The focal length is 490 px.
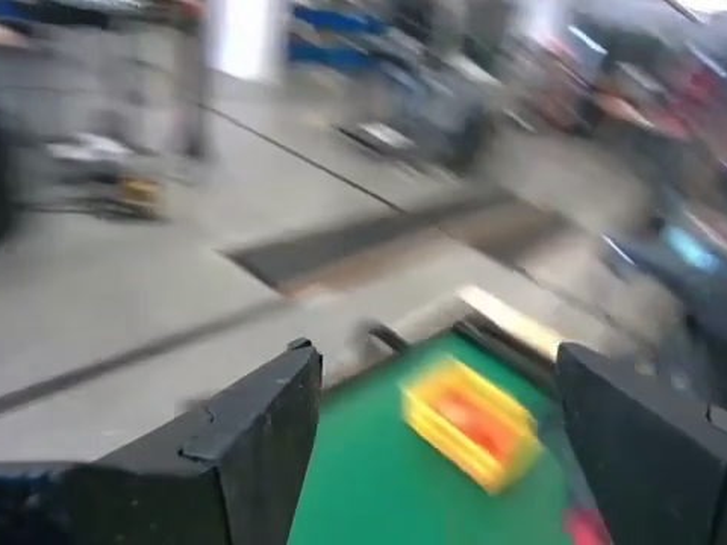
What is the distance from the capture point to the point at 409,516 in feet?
1.754

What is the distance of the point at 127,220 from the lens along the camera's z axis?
9.285 feet

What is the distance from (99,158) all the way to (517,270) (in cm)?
272.4

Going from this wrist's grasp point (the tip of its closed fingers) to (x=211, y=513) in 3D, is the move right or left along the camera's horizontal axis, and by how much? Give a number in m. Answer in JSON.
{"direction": "left", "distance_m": 0.035}

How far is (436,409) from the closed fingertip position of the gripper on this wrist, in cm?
56.1

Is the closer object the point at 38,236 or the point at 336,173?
the point at 38,236

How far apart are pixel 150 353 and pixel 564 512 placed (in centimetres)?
175.4

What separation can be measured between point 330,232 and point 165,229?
95.6cm

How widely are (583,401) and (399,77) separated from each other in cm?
493.5

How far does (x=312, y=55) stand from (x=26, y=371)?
4.361 m

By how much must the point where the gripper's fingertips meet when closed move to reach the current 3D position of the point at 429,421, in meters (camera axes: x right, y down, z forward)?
(0.065, 0.166, 0.497)

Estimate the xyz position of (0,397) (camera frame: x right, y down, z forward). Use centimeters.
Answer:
(-118.1, 40.9, 166.8)

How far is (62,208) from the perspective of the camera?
9.232 ft

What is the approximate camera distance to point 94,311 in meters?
2.122

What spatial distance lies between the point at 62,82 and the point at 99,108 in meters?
0.273

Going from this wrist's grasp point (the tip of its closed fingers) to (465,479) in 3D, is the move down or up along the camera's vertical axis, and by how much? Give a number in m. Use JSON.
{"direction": "down", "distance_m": 0.233}

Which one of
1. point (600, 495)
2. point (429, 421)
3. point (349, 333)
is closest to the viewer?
point (600, 495)

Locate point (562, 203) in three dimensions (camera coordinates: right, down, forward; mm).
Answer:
(1877, -648, 4495)

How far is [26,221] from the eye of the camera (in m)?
2.616

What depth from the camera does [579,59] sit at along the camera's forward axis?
466.5cm

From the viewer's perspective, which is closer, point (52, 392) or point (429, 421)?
point (429, 421)

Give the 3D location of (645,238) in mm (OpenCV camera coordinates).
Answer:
(630, -76, 1048)

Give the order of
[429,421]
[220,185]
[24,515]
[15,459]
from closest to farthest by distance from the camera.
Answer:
[24,515] → [429,421] → [15,459] → [220,185]

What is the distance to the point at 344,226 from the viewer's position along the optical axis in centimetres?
324.7

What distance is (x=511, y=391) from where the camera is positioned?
0.747 m

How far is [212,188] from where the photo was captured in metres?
3.405

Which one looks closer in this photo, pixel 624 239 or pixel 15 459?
pixel 624 239
